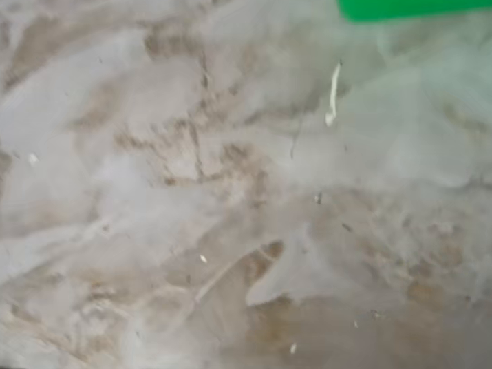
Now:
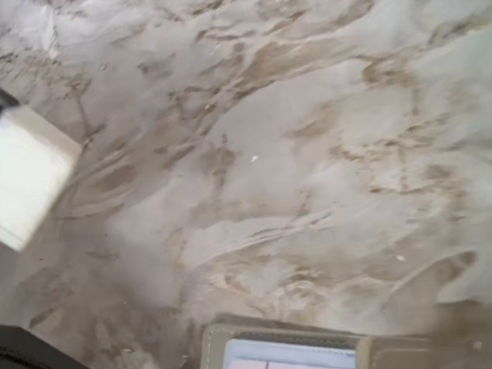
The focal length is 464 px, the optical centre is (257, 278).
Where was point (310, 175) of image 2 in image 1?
[97, 172]
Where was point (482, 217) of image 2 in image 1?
[286, 199]
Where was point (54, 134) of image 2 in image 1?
moved
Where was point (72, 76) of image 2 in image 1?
out of view
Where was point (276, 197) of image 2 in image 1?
[62, 203]
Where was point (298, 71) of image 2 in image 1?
[73, 48]
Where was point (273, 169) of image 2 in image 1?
[55, 170]
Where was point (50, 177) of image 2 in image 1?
moved
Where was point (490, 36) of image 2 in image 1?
out of view
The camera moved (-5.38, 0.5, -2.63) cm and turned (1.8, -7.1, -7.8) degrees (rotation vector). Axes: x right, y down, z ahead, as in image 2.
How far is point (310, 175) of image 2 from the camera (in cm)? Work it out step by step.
In image 1: (97, 172)
Lens distortion: small, but non-square pixels can throw off triangulation
Estimated depth: about 19.7 cm
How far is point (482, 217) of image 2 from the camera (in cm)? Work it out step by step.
In image 1: (286, 199)
Lens distortion: small, but non-square pixels can throw off triangulation
Estimated depth: about 17.3 cm
